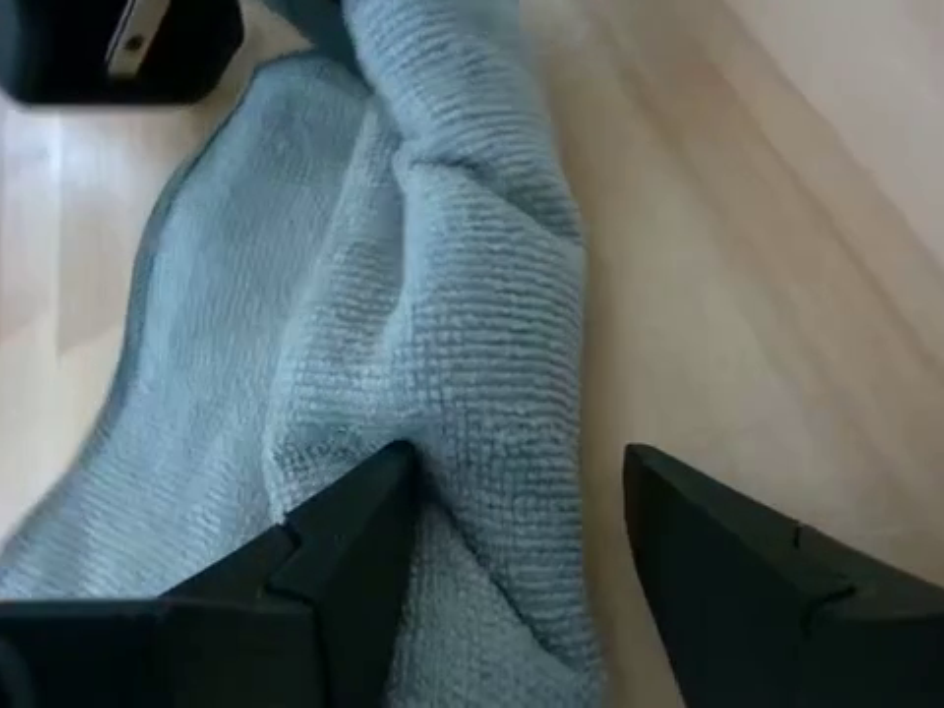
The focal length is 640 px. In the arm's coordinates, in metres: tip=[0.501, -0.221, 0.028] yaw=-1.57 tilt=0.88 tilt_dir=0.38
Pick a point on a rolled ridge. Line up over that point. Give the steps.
Rolled ridge: at (486, 295)
Going straight down, the gripper lands at: (520, 470)
Gap right in the image ~ 0.000 m
Gap up in the image ~ 0.026 m
Image right, in the arm's axes = (cos(yaw), sin(yaw)) = (cos(-1.57), sin(-1.57)) = (0.001, -1.000)
Image up, in the arm's axes = (-sin(yaw), cos(yaw)) = (1.000, 0.001)
Move = gap right * image right + gap up * image up = 0.000 * (0.001, -1.000) + 0.026 * (1.000, 0.001) = (0.026, 0.000) m
Goal = tip + move = (0.501, -0.221) + (0.026, 0.000) = (0.527, -0.221) m
Length of the move = sqrt(0.026**2 + 0.000**2) = 0.026 m
Lined up before moving (within 0.02 m)? 0.026 >= 0.02, so no
